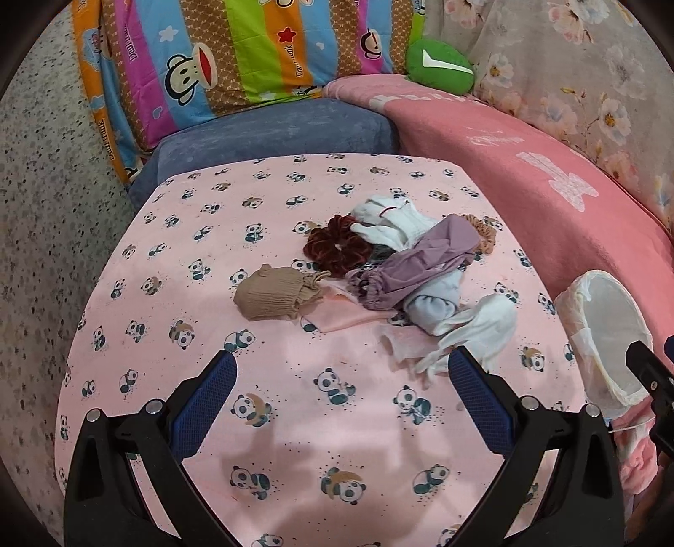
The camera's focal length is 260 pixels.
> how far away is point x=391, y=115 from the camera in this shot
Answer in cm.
about 68.4 cm
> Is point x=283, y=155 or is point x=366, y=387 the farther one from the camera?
point x=283, y=155
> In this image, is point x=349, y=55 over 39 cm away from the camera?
yes
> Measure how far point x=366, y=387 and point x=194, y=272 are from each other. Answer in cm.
about 24.2 cm
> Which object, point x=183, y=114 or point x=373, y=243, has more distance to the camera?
point x=183, y=114
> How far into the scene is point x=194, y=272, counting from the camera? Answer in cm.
about 28.7 cm
